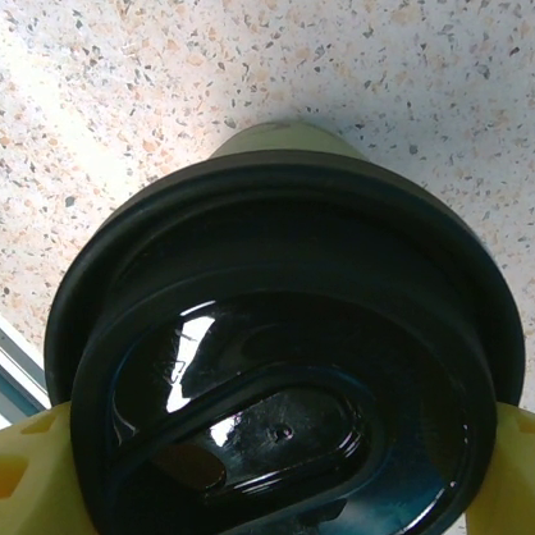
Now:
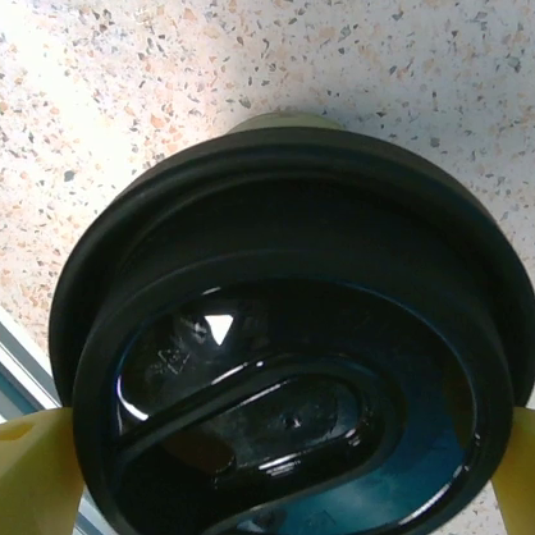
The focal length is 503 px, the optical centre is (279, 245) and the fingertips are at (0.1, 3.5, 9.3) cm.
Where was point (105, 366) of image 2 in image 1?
[101, 379]
